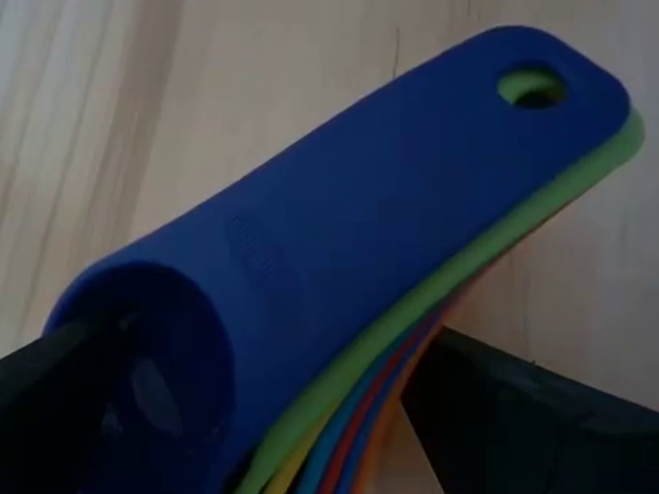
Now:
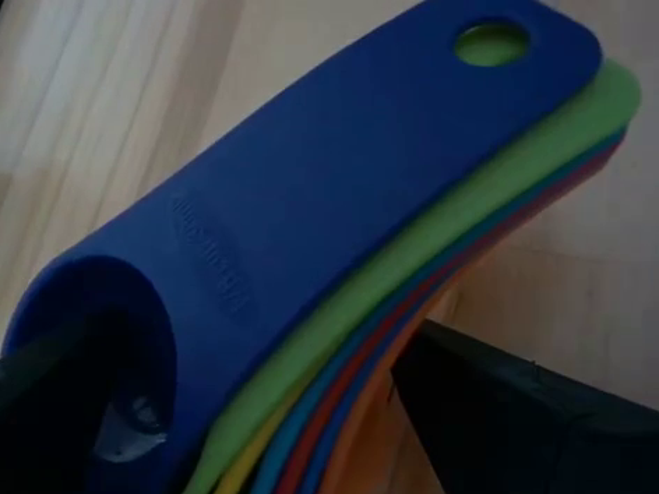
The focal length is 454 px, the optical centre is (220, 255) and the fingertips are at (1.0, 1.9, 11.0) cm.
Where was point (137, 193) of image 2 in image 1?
[93, 194]
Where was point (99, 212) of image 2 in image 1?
[55, 215]
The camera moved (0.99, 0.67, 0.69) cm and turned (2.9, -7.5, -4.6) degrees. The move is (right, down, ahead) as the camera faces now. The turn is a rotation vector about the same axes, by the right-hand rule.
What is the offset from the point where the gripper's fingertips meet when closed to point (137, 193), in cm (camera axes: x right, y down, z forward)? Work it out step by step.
Same point in image 1: (93, 194)
Lens distortion: small
Corrected for the turn = (93, 194) rotated by (-2.9, 7.5, 4.6) degrees = (160, 211)
Parallax in x = 160 - 137 = 23 px
Pixels from centre = 160 - 220 = -60 px
Depth = (focal length * move right - pixels from centre * move ahead) / parallax = (454 * 0.99 - (-60) * 0.69) / 23 = (449.46 - (-41.4)) / 23 = 490.86 / 23 = 21.3 cm
Right of the camera = (x - centre x) * depth / focal length = (137 - 220) * 21.3 / 454 = -3.9 cm
Down from the camera = (y - centre y) * depth / focal length = (193 - 255) * 21.3 / 454 = -2.9 cm
From the fingertips = (right, down, depth) - fingertips = (-3.9, -2.9, 21.3) - (1.0, 1.9, 11.0) = (-4.9, -4.8, 10.3) cm
Between the fingers? no
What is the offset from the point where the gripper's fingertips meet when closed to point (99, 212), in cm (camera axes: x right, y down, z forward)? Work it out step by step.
Same point in image 1: (55, 215)
Lens distortion: small
Corrected for the turn = (55, 215) rotated by (-2.9, 7.5, 4.6) degrees = (123, 229)
Parallax in x = 123 - 99 = 24 px
Pixels from centre = 123 - 220 = -97 px
Depth = (focal length * move right - pixels from centre * move ahead) / parallax = (454 * 0.99 - (-97) * 0.69) / 24 = (449.46 - (-66.93)) / 24 = 516.39 / 24 = 21.5 cm
Right of the camera = (x - centre x) * depth / focal length = (99 - 220) * 21.5 / 454 = -5.7 cm
Down from the camera = (y - centre y) * depth / focal length = (212 - 255) * 21.5 / 454 = -2.0 cm
From the fingertips = (right, down, depth) - fingertips = (-5.7, -2.0, 21.5) - (1.0, 1.9, 11.0) = (-6.7, -3.9, 10.5) cm
Between the fingers? no
